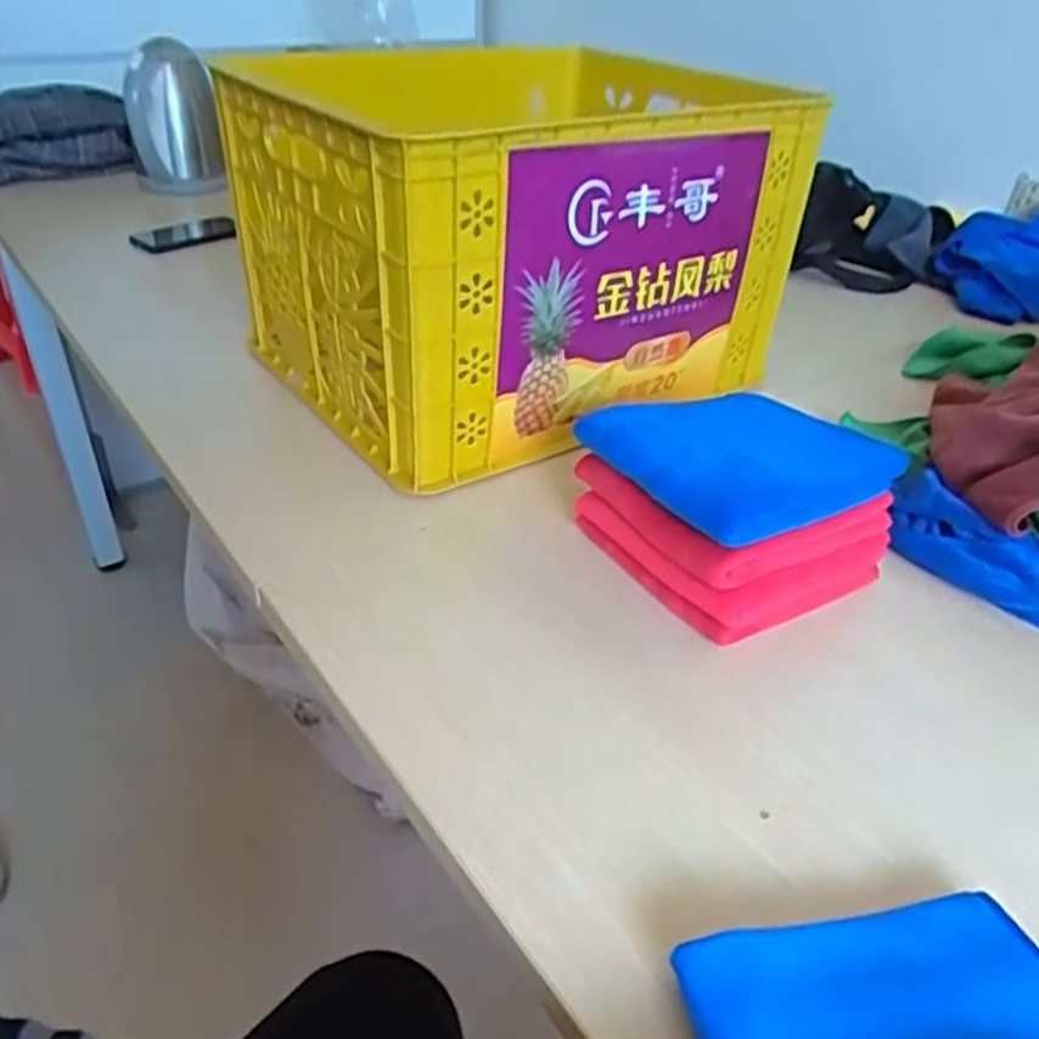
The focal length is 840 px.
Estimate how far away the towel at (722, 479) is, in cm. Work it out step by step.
Edge pixels: (575, 423), (907, 465)
Real size ≈ 24.4 cm
Apparent size = sqrt((907 - 575)^2 + (465 - 423)^2) = 335 px
Depth = focal length * real size / apparent size = 840 * 24.4 / 335 = 61.2 cm
